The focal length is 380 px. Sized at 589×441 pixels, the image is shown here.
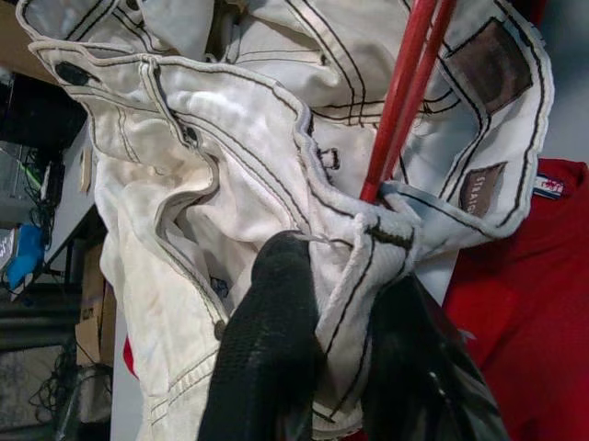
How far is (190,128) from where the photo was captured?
0.531 ft

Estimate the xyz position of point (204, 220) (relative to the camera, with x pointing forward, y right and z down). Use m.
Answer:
(0.166, -0.041, -0.001)

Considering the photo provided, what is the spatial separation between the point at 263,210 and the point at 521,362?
131 mm

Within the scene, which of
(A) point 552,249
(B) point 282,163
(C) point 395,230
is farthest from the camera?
(A) point 552,249

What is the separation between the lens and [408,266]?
63mm

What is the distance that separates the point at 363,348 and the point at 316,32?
0.438 feet

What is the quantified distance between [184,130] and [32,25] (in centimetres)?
13.3

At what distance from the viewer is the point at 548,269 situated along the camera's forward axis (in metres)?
0.160

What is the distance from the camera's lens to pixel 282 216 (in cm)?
11.1

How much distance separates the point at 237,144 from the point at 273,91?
2.2cm

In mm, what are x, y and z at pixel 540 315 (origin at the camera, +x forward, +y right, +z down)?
(160, 104, 40)

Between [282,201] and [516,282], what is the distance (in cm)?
11.5

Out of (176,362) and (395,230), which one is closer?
(395,230)

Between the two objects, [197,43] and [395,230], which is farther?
[197,43]

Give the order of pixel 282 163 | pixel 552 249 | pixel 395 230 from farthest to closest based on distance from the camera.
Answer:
pixel 552 249
pixel 282 163
pixel 395 230

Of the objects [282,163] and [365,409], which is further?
[282,163]

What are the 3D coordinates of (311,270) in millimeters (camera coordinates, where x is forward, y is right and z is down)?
(66, 2, 8)

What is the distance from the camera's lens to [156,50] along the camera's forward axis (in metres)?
0.220

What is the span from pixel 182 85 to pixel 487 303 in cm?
16.2

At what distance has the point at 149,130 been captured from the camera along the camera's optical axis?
0.641ft

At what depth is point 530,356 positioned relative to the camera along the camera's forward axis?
16.1 cm

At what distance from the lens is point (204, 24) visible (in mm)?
212

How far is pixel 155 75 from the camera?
16.4 cm
